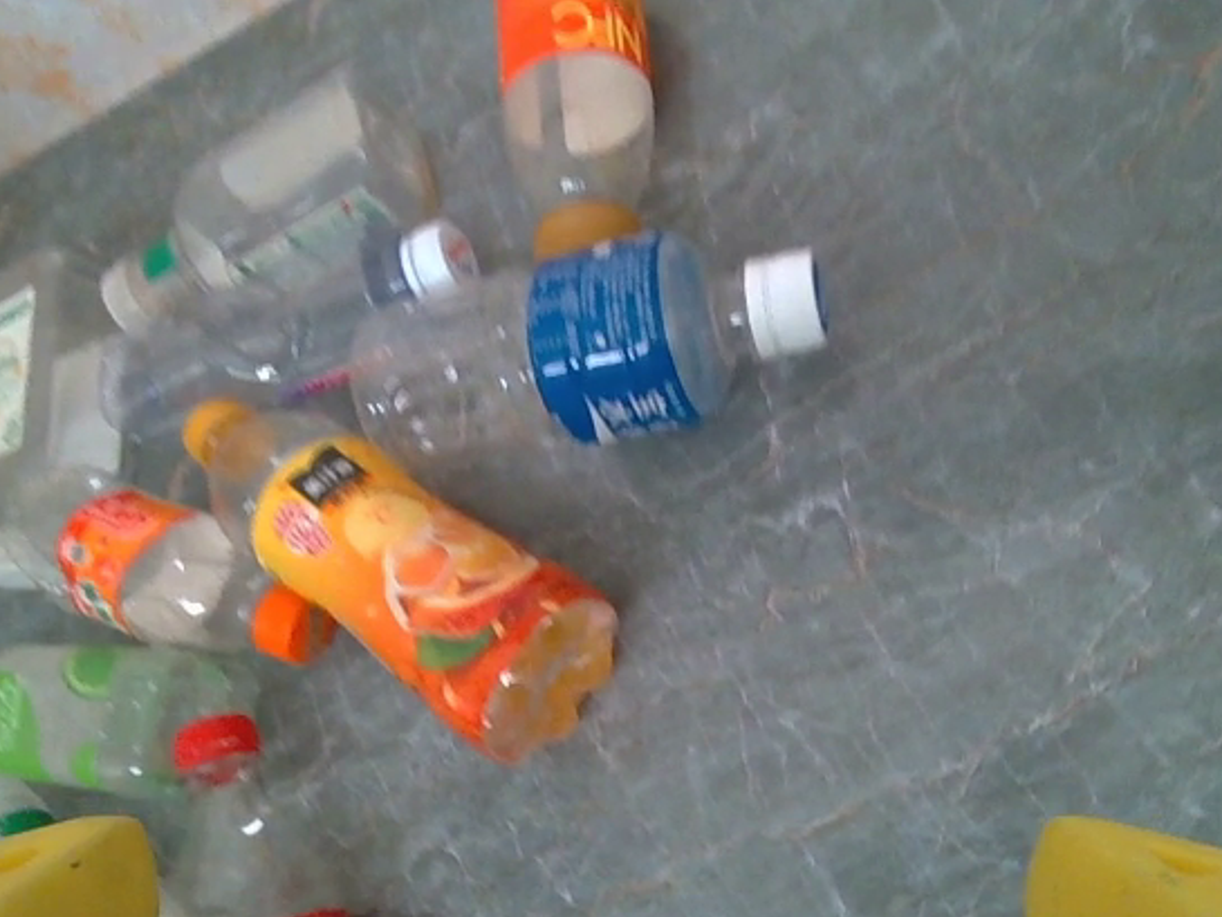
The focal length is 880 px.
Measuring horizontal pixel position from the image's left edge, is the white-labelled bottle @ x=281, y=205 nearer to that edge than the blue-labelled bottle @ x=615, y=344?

yes

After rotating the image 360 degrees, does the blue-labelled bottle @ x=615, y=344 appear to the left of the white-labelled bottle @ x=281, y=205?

no

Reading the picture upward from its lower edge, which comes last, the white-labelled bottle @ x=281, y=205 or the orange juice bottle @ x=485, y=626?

the white-labelled bottle

